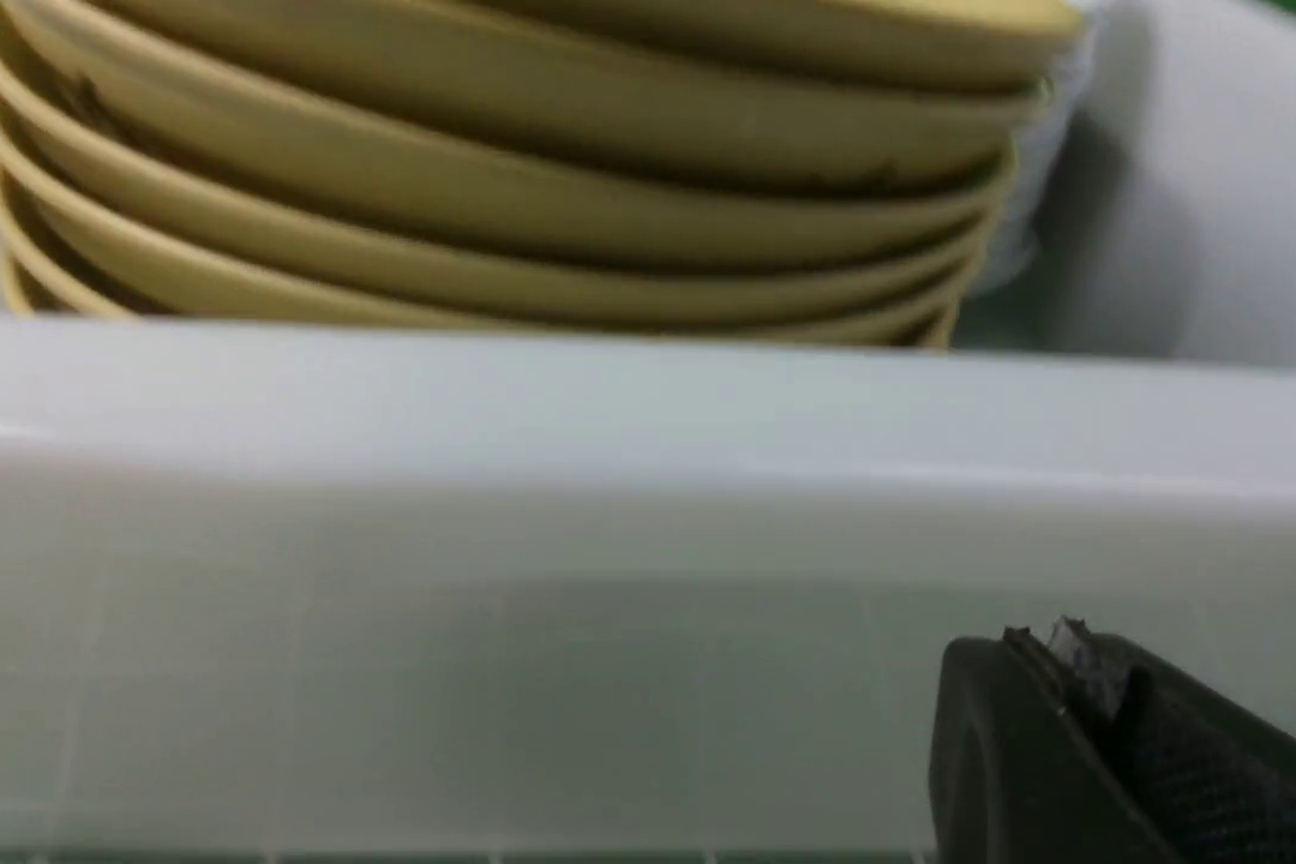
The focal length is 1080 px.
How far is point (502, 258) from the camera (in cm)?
14.9
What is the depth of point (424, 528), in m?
0.111
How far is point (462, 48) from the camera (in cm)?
13.2
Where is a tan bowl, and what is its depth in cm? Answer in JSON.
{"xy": [358, 163], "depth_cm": 14.0}
